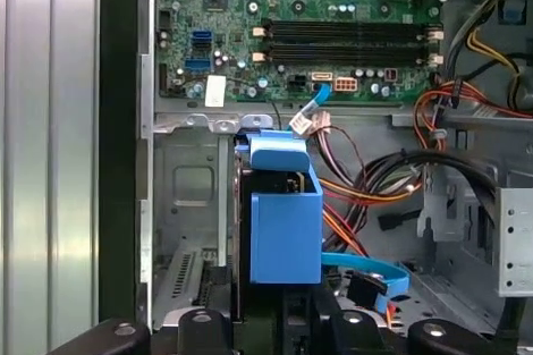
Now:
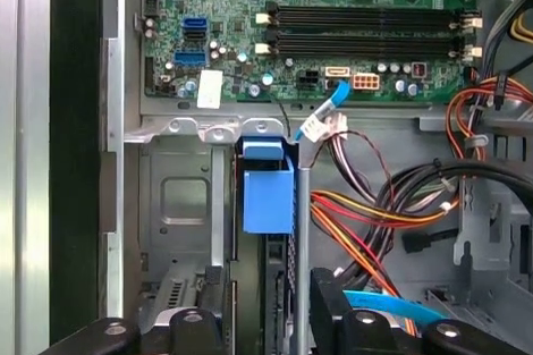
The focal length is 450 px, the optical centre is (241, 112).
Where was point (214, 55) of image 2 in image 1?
[218, 62]
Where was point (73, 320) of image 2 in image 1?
[116, 264]
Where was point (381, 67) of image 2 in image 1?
[359, 72]
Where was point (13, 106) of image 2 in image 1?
[46, 105]
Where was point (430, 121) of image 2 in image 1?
[400, 118]
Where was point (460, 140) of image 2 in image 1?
[426, 133]
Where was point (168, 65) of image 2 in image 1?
[179, 70]
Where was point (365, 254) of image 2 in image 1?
[343, 227]
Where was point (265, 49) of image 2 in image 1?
[261, 57]
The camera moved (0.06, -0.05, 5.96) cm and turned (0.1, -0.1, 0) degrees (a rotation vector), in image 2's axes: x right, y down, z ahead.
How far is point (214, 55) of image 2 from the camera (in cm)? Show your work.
In image 1: (218, 62)
Lens distortion: small
Without the rotation = (218, 62) rotated by (-0.1, 0.1, 0) degrees = (219, 63)
Parallax in y = 63 − 55 = 8 px, too small to triangulate
Depth by eye ≈ 31.5 cm
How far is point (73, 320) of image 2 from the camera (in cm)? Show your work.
In image 1: (116, 264)
Lens distortion: small
Without the rotation = (116, 264) rotated by (-0.1, 0.1, 0) degrees = (117, 265)
Parallax in y = 265 − 320 = -55 px
Pixels from centre = 265 − 112 = 153 px
Depth = (focal length × move down − pixels from centre × move ahead) ÷ parallax = (450 × (-0.05) − 153 × 5.96) ÷ (-55) = (-22.5 − 911.88) ÷ (-55) = -934.38 ÷ (-55) = 17.0 cm
